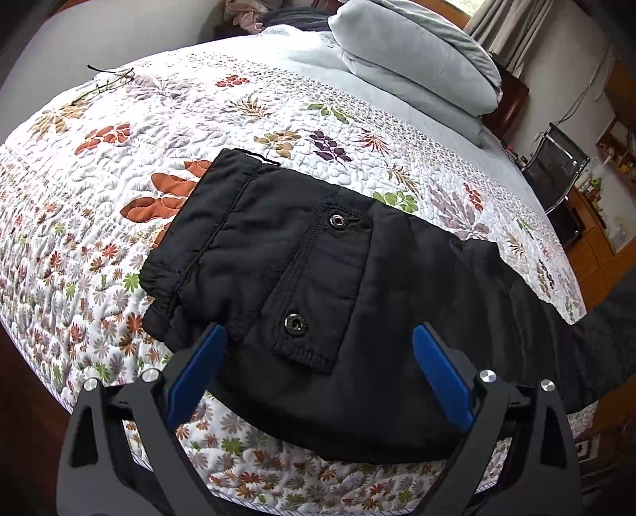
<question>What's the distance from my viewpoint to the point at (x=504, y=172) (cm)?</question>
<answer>77.0</answer>
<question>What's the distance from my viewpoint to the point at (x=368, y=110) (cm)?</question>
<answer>54.1</answer>
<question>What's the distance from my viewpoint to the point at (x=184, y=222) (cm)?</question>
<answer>14.0</answer>
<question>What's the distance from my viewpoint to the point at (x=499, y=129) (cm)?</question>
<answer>138.4</answer>
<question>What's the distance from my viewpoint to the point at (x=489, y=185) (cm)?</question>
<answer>59.2</answer>
